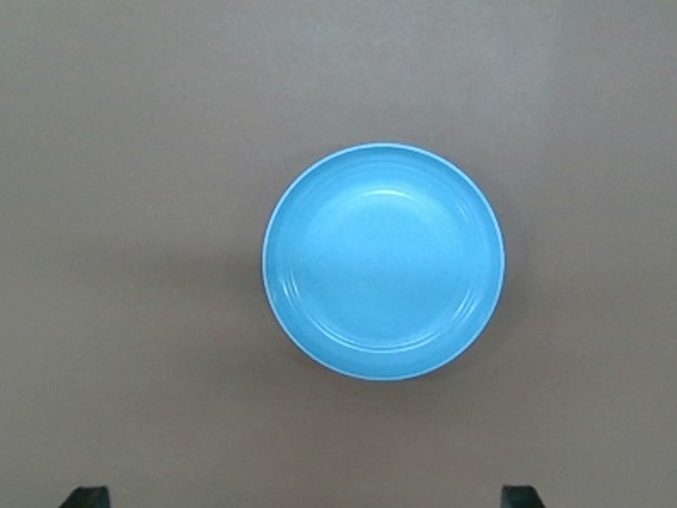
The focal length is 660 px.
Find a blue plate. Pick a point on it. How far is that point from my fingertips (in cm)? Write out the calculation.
Where the fingertips would meet: pixel (308, 501), depth: about 16.4 cm
Blue plate: pixel (384, 244), depth: about 55.9 cm
Forward = object depth - fingertip depth = 55.9 - 16.4 = 39.5 cm
Right of the fingertips: about 4.0 cm
Down from the fingertips: about -6.8 cm
Distance = sqrt(forward^2 + right^2 + down^2) = sqrt(39.5^2 + 4.0^2 + (-6.8)^2) = 40.3 cm
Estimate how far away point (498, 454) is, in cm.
59.1
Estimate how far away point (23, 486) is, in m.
0.612
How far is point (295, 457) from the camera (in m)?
0.599
